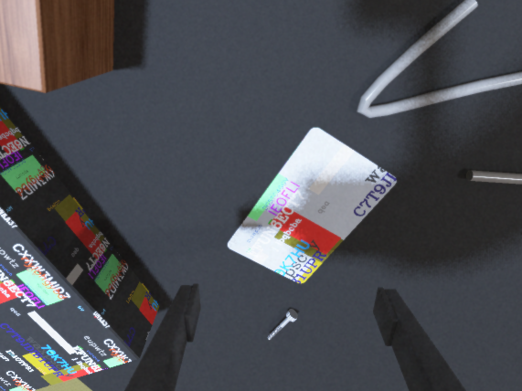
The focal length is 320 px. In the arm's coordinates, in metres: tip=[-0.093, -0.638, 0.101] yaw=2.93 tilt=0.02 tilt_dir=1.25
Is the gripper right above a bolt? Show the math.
Bolt: at (289, 316)
Going straight down, the gripper lands at: (281, 219)
Gap right in the image ~ 0.008 m
Gap up in the image ~ -0.069 m
Image right, in the arm's axes = (cos(yaw), sin(yaw)) = (cos(2.93), sin(2.93)) = (-0.978, 0.210)
Image up, in the arm's axes = (-sin(yaw), cos(yaw)) = (-0.210, -0.978)
Move = gap right * image right + gap up * image up = 0.008 * (-0.978, 0.210) + (-0.069) * (-0.210, -0.978) = (0.007, 0.069) m
Goal = tip + move = (-0.093, -0.638) + (0.007, 0.069) = (-0.086, -0.569) m
Distance to move = sqrt(0.007**2 + 0.069**2) = 0.069 m
Lined up (within 0.02 m)? 0.069 >= 0.02, so no
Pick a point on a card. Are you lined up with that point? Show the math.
Card: at (311, 206)
Going straight down, the gripper lands at: (281, 219)
Gap right in the image ~ 0.016 m
Gap up in the image ~ 0.008 m
Image right, in the arm's axes = (cos(yaw), sin(yaw)) = (cos(2.93), sin(2.93)) = (-0.978, 0.210)
Image up, in the arm's axes = (-sin(yaw), cos(yaw)) = (-0.210, -0.978)
Move = gap right * image right + gap up * image up = 0.016 * (-0.978, 0.210) + 0.008 * (-0.210, -0.978) = (-0.017, -0.004) m
Goal = tip + move = (-0.093, -0.638) + (-0.017, -0.004) = (-0.110, -0.642) m
Distance to move = sqrt((-0.017)**2 + (-0.004)**2) = 0.017 m
Lined up (within 0.02 m)? 0.017 < 0.02, so yes
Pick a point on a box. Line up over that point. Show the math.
Box: at (40, 269)
Going straight down, the gripper lands at: (281, 219)
Gap right in the image ~ -0.111 m
Gap up in the image ~ -0.006 m
Image right, in the arm's axes = (cos(yaw), sin(yaw)) = (cos(2.93), sin(2.93)) = (-0.978, 0.210)
Image up, in the arm's axes = (-sin(yaw), cos(yaw)) = (-0.210, -0.978)
Move = gap right * image right + gap up * image up = -0.111 * (-0.978, 0.210) + (-0.006) * (-0.210, -0.978) = (0.110, -0.017) m
Goal = tip + move = (-0.093, -0.638) + (0.110, -0.017) = (0.017, -0.655) m
Distance to move = sqrt(0.110**2 + (-0.017)**2) = 0.111 m
Lined up already (within 0.02 m)? 0.111 >= 0.02, so no
